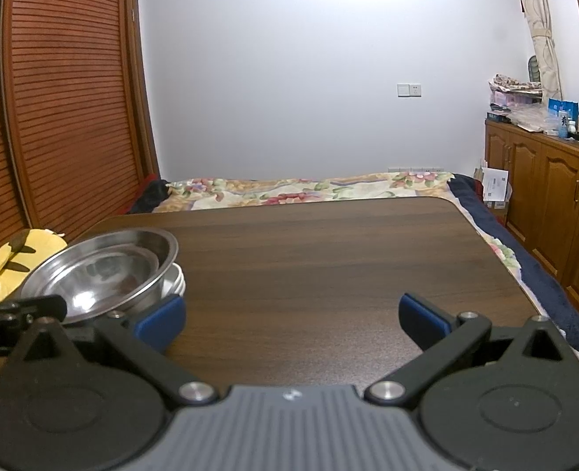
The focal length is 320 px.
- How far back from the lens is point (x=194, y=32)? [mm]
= 1971
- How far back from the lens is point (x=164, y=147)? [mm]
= 2376
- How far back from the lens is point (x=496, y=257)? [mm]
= 327
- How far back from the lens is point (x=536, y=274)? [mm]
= 700
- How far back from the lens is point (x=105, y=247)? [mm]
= 328
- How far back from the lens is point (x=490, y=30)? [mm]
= 1641
